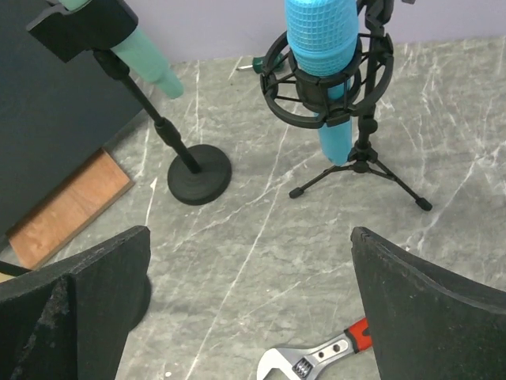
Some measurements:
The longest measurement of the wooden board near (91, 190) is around 22.0 cm.
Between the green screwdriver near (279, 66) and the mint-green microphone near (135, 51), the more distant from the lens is the mint-green microphone.
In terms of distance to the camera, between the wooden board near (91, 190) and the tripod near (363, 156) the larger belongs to the wooden board.
